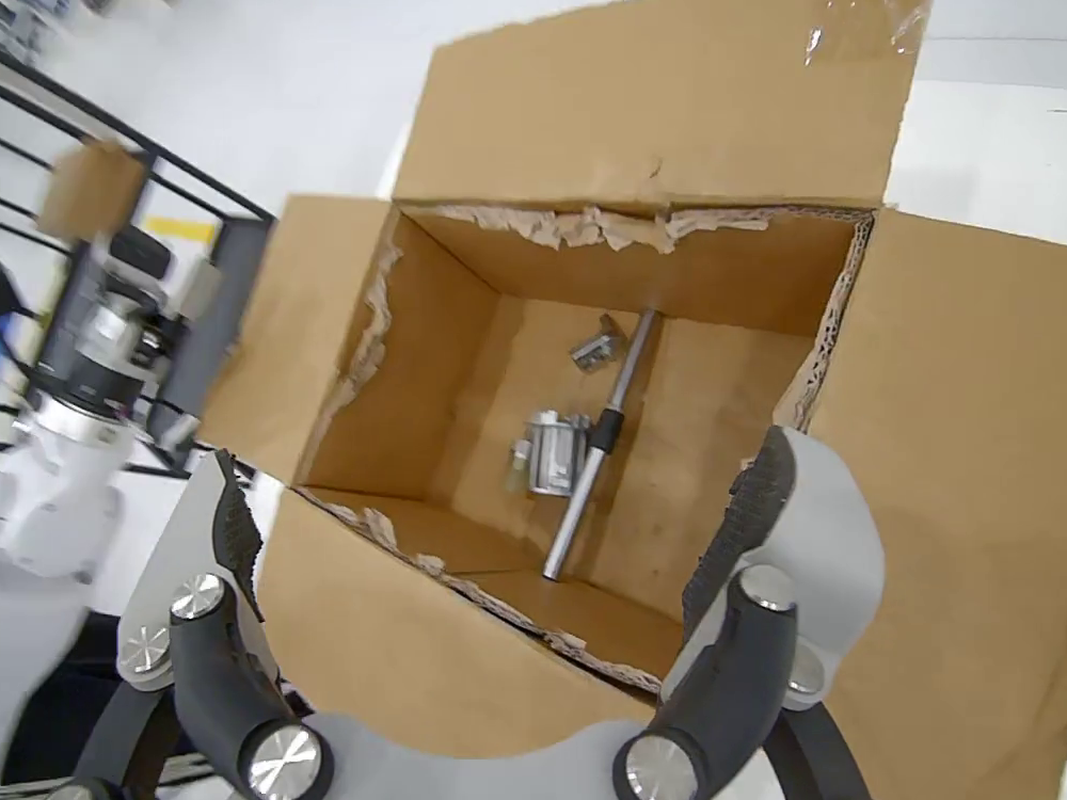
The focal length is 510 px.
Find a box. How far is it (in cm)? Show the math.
Pixel: (97, 182)
Opposite edges: (76, 239), (111, 141)
Span in the image = √((111 − 76)² + (239 − 141)²) = 104 px
True span ≈ 24.0 cm
Depth = focal length × true span ÷ span in the image = 510 × 24.0 ÷ 104 = 117.7 cm
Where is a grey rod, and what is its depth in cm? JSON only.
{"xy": [580, 495], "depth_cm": 38.4}
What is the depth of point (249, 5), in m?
2.73
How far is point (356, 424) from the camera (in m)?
0.40
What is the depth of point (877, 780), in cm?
18.7
